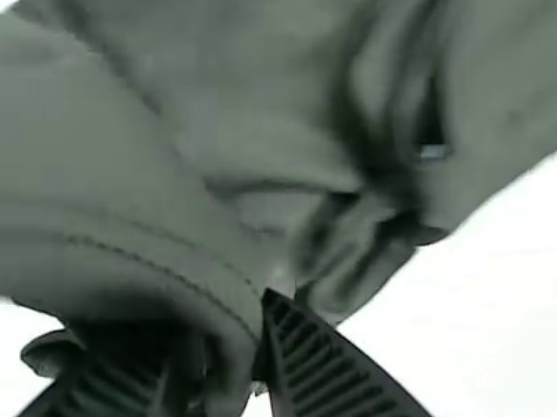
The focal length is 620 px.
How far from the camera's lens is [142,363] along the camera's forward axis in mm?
104

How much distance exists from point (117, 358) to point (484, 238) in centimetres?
16.3

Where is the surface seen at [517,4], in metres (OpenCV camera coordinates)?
(0.068, -0.058, 0.182)

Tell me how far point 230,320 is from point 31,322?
0.152 meters

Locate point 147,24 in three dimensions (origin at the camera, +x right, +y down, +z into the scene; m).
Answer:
(-0.037, -0.053, 0.178)

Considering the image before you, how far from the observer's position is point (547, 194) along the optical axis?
22.4cm

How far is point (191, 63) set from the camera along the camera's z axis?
180 millimetres

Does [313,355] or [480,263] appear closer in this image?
[313,355]

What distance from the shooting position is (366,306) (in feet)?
0.780

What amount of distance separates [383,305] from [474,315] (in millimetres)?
35

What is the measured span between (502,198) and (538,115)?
3.9 centimetres

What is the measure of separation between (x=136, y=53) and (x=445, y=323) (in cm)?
15.2

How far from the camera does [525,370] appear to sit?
0.252 meters

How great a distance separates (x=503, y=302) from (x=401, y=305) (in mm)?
39

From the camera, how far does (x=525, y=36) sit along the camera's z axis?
0.608ft

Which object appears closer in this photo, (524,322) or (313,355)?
(313,355)

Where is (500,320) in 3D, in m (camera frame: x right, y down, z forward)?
(0.085, 0.043, 0.243)

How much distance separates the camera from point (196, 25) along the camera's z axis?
17.8 cm

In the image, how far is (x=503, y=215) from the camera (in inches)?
8.93

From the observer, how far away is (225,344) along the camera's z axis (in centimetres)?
12.1
